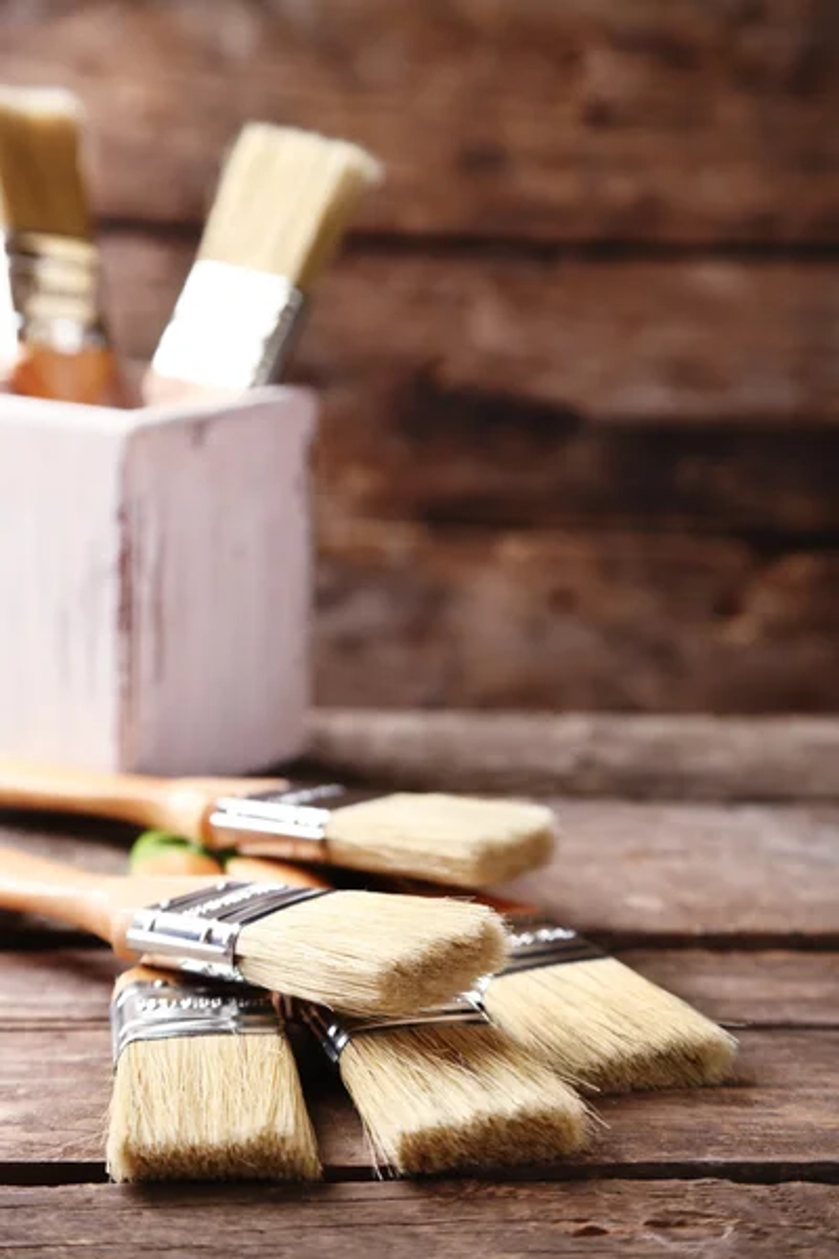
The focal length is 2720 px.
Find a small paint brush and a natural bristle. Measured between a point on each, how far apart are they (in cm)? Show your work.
Small paint brush: pixel (431, 1073), depth ≈ 60.4 cm
Natural bristle: pixel (374, 951), depth ≈ 61.8 cm
Difference across the image ≈ 2.9 cm
Depth difference = 61.8 - 60.4 = 1.4 cm
Distance = √(difference across the image² + depth difference²) = √(2.9² + 1.4²) = 3.2 cm
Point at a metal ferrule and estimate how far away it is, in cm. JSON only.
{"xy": [208, 926], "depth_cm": 64.0}
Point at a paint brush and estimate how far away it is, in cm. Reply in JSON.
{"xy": [582, 1006], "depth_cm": 65.0}
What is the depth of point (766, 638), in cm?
110.1
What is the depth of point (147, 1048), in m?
0.616
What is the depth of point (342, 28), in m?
1.020
